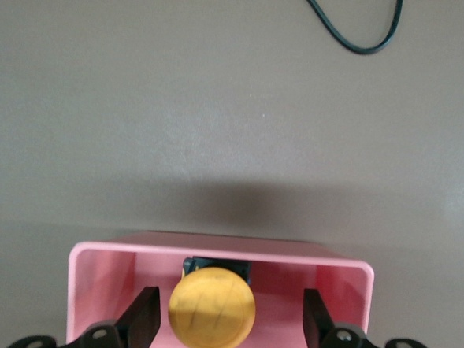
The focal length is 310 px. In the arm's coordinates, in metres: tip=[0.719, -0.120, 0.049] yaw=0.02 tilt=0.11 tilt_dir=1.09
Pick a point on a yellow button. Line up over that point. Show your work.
Yellow button: at (213, 305)
Spot straight below the gripper: (234, 301)
Gap right in the image ≈ -0.009 m
Gap up in the image ≈ 0.011 m
Image right, in the arm's axes = (cos(yaw), sin(yaw)) = (cos(0.02), sin(0.02)) = (1.000, 0.020)
Image up, in the arm's axes = (-sin(yaw), cos(yaw)) = (-0.020, 1.000)
Move = gap right * image right + gap up * image up = -0.009 * (1.000, 0.020) + 0.011 * (-0.020, 1.000) = (-0.009, 0.011) m
Goal = tip + move = (0.719, -0.120) + (-0.009, 0.011) = (0.710, -0.109) m
Length of the move = sqrt((-0.009)^2 + 0.011^2) = 0.014 m
Lined up to begin with (within 0.02 m)? 0.014 < 0.02, so yes
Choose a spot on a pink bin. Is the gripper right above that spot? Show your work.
Pink bin: at (109, 272)
Spot straight below the gripper: (234, 301)
Gap right in the image ≈ -0.071 m
Gap up in the image ≈ 0.014 m
Image right, in the arm's axes = (cos(yaw), sin(yaw)) = (cos(0.02), sin(0.02)) = (1.000, 0.020)
Image up, in the arm's axes = (-sin(yaw), cos(yaw)) = (-0.020, 1.000)
Move = gap right * image right + gap up * image up = -0.071 * (1.000, 0.020) + 0.014 * (-0.020, 1.000) = (-0.071, 0.013) m
Goal = tip + move = (0.719, -0.120) + (-0.071, 0.013) = (0.648, -0.107) m
Length of the move = sqrt((-0.071)^2 + 0.013^2) = 0.072 m
Lined up (within 0.02 m)? 0.072 >= 0.02, so no
